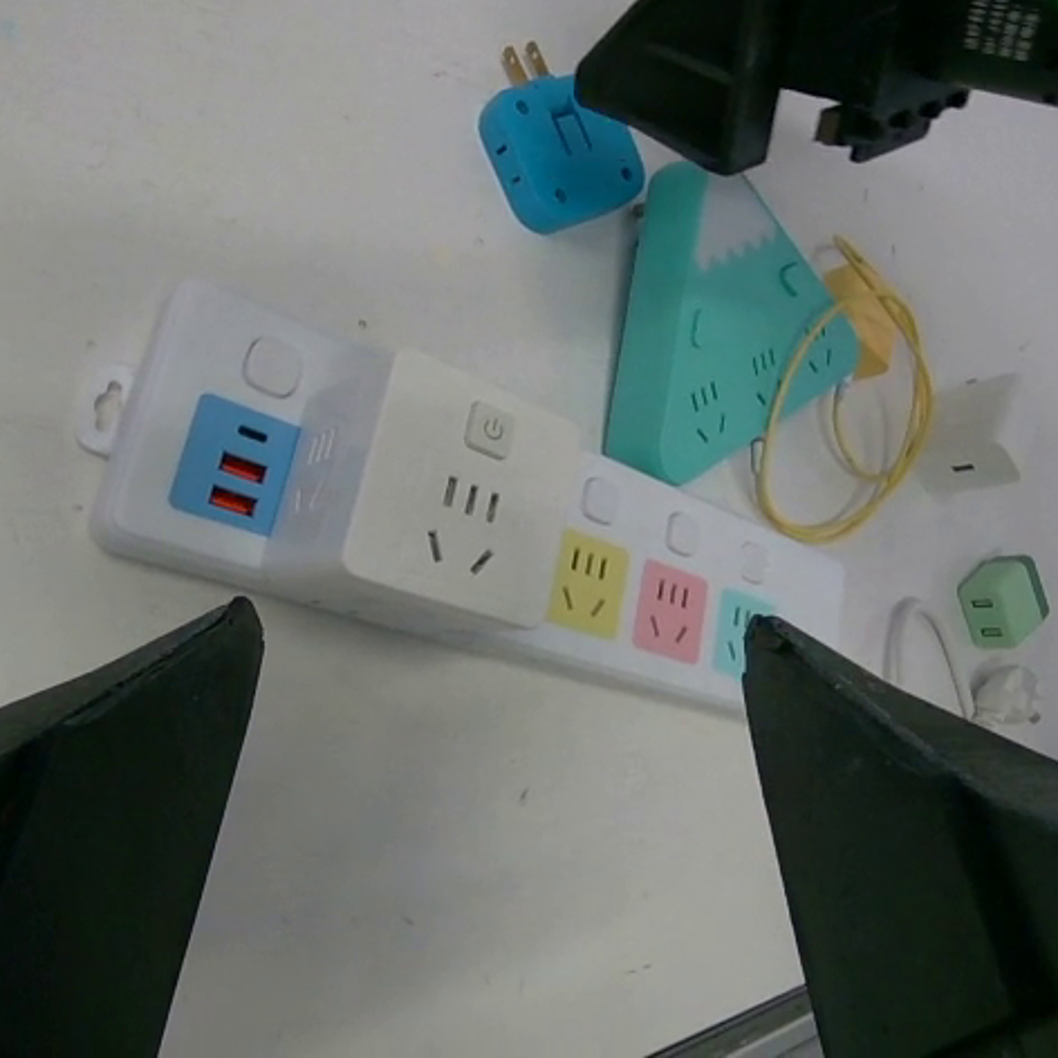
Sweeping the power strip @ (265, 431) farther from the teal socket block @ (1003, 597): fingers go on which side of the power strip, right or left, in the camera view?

Right

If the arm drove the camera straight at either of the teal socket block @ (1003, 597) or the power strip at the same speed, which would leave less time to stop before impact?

The power strip

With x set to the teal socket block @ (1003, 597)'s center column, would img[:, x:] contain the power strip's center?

No

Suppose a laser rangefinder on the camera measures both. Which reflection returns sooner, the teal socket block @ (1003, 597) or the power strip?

The power strip

